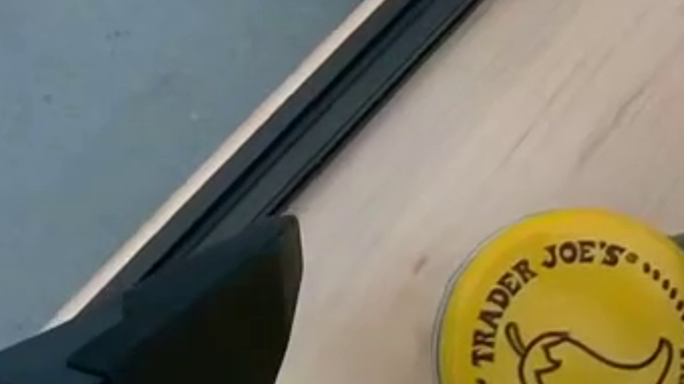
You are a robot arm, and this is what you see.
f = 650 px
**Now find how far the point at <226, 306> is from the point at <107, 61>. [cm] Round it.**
~113 centimetres

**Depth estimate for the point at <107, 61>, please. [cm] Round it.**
~113 centimetres

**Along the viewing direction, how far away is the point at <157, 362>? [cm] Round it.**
~7 centimetres

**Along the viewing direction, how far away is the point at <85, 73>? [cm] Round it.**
~113 centimetres

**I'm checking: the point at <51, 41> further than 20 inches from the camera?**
Yes

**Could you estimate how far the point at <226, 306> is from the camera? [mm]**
~84 millimetres

